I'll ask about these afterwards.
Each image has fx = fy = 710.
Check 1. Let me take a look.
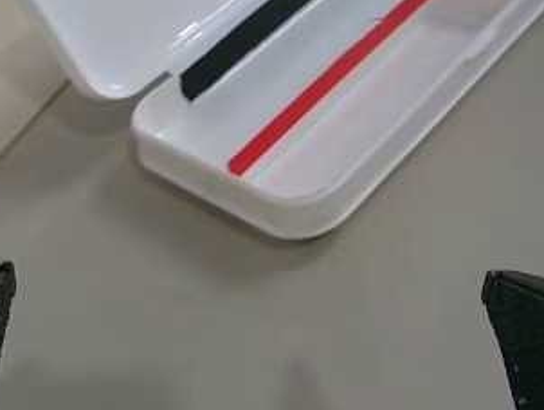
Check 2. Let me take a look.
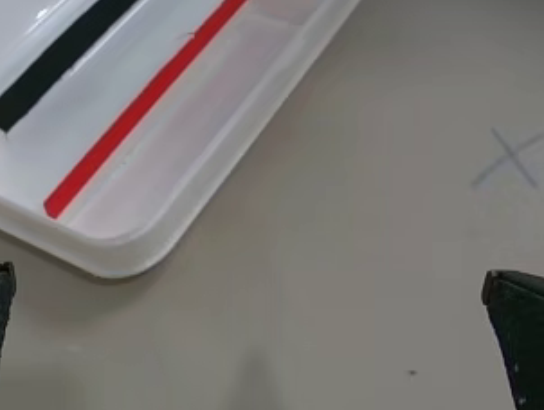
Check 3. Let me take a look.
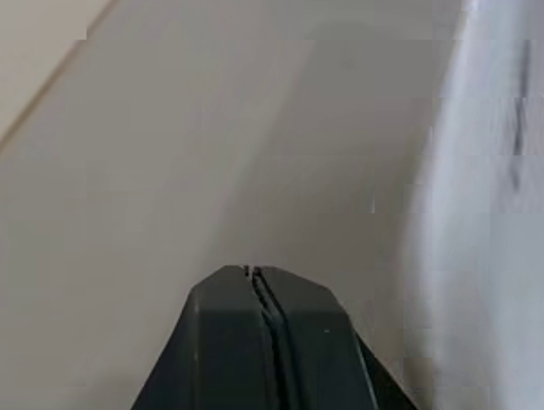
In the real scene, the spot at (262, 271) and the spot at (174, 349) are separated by 14 millimetres, point to point.
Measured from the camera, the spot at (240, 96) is 225 millimetres away.
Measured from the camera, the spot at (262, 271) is 78 millimetres away.
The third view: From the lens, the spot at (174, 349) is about 69 millimetres away.
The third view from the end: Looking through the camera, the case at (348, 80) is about 272 millimetres away.
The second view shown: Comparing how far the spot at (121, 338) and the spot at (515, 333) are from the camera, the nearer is the spot at (515, 333).
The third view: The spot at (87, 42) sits 253 millimetres from the camera.
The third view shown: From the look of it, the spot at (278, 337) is 69 millimetres from the camera.
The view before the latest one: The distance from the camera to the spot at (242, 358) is 192 millimetres.
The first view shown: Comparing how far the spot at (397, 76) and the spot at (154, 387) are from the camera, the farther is the spot at (397, 76).
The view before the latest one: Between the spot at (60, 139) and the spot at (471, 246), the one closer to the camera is the spot at (471, 246).
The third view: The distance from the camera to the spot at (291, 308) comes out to 72 millimetres.
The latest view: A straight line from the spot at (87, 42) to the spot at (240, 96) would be 67 millimetres long.
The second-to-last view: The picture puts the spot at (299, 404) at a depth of 182 millimetres.
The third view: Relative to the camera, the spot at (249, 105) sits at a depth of 221 millimetres.
